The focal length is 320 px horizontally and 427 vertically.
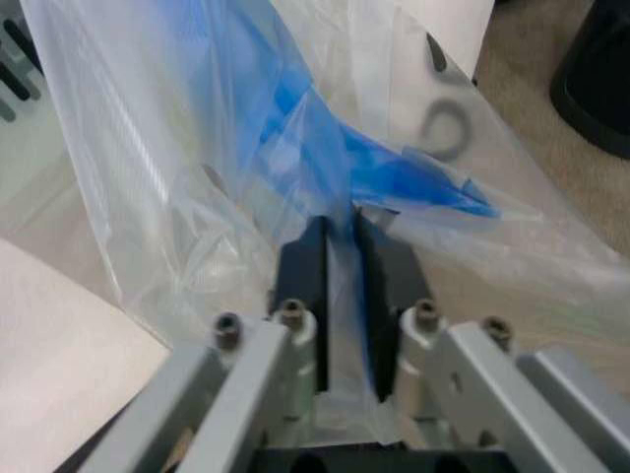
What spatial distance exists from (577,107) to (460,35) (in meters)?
0.283

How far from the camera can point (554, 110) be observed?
653 mm

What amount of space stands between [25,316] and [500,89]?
2.791 feet

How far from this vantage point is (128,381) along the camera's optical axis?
1.466ft

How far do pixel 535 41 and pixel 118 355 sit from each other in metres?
0.950

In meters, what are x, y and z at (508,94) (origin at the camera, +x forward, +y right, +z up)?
(0.691, 0.428, 0.235)

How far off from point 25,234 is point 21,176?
3.5 cm

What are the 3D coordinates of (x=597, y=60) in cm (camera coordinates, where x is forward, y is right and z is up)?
(55.6, 49.9, 23.3)

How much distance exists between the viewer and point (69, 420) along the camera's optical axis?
418 mm

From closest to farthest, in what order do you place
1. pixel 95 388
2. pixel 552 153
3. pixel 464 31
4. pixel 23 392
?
pixel 23 392 → pixel 95 388 → pixel 464 31 → pixel 552 153

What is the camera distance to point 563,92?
0.624m

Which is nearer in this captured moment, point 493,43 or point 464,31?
point 464,31

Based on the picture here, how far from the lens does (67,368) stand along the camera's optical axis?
1.202ft

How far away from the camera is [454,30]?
1.617 feet

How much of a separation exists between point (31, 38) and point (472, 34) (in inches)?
23.21

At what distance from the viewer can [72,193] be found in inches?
9.00

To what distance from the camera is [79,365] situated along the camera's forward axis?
376 millimetres

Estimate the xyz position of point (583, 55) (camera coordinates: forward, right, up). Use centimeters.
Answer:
(58.7, 50.3, 25.3)

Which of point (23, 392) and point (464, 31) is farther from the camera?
point (464, 31)

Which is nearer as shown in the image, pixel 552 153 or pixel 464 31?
pixel 464 31

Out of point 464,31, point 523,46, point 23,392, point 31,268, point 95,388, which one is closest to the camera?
point 31,268

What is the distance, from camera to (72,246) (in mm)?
249

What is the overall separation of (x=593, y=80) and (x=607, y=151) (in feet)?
0.334
